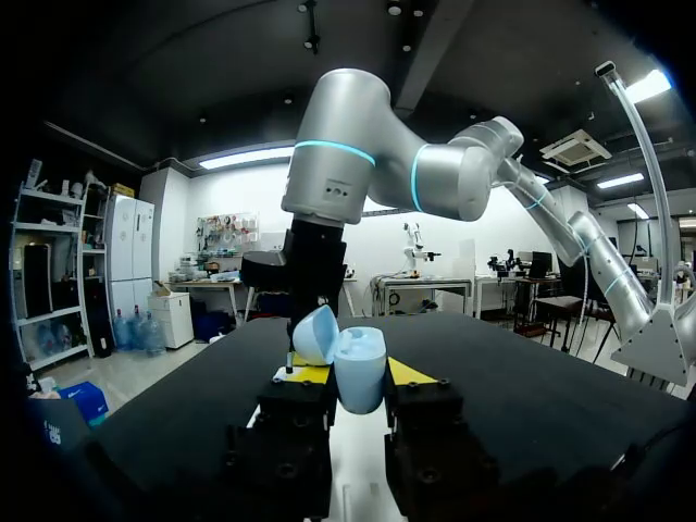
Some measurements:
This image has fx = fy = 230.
What is the distance between the camera and pixel (550, 185)? Measure in feet. Answer: about 11.0 ft
Depth estimate for pixel (409, 88), please. Measure in feet. Answer: about 6.3 ft
From where this photo was taken, how far away is pixel (339, 231)? Measure in feet. Answer: about 0.8 ft
What is the distance between the camera and pixel (449, 124)? Measure in feet. Answer: about 8.8 ft
Pixel (310, 182) is it farther from camera than pixel (378, 265)? (yes/no) Answer: no
Work out how far pixel (339, 231) is from pixel (378, 265). Measure in feet. Answer: about 9.3 ft
Camera-to-pixel (399, 268) range? Measure in feet. Answer: about 10.2 ft
